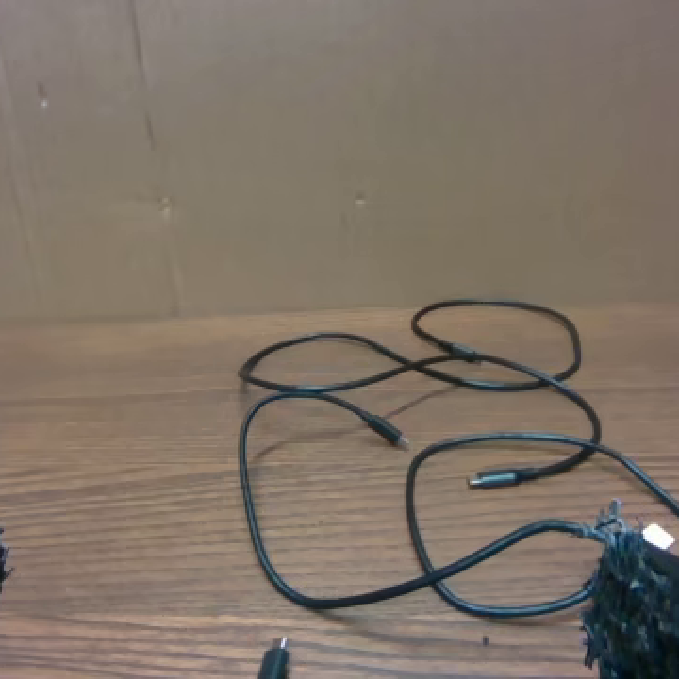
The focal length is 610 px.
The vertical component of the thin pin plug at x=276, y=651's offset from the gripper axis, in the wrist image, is 17.4cm down.
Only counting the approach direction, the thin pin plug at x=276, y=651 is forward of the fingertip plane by 12.0cm.
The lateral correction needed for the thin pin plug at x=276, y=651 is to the left.
